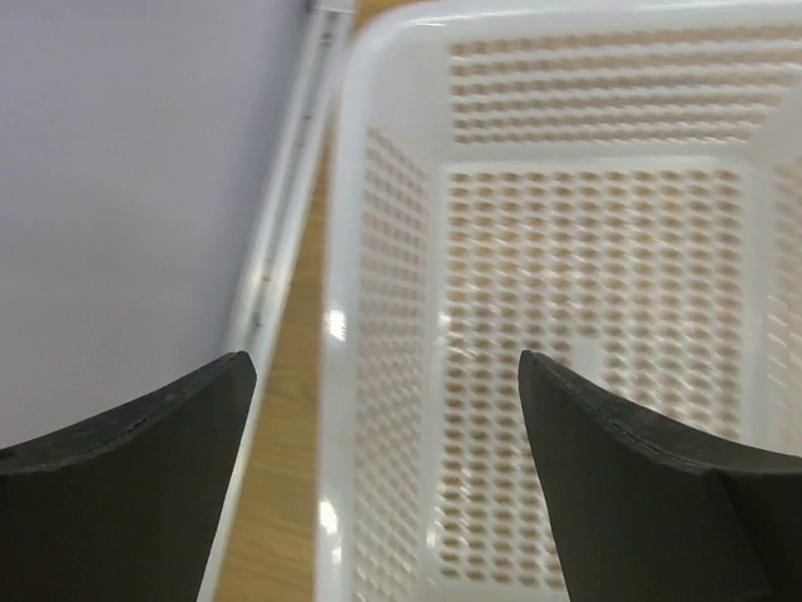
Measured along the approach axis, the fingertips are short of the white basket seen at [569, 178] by 169 mm.
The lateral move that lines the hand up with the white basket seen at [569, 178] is 108 mm to the right.
